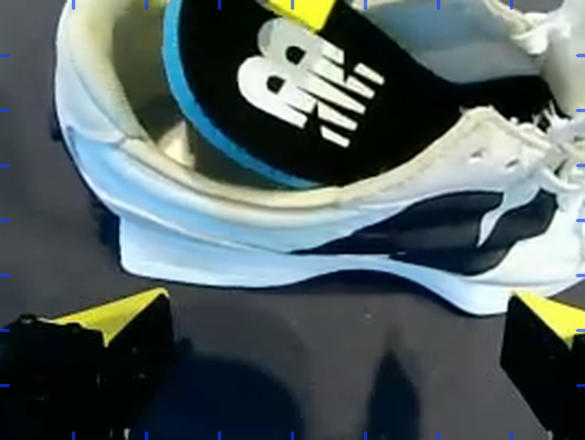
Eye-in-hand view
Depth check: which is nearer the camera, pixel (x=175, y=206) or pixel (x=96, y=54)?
pixel (x=96, y=54)
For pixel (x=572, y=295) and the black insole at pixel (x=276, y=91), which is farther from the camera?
pixel (x=572, y=295)
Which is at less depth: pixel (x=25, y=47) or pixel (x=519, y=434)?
pixel (x=519, y=434)
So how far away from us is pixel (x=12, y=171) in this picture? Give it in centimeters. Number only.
20.1
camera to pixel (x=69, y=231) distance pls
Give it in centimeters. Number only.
19.7
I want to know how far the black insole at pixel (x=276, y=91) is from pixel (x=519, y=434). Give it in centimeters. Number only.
19.3
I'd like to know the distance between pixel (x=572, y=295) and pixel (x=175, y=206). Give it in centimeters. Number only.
20.2
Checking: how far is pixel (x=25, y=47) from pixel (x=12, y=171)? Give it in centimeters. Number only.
7.6
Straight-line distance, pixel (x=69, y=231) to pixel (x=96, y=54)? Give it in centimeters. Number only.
12.0
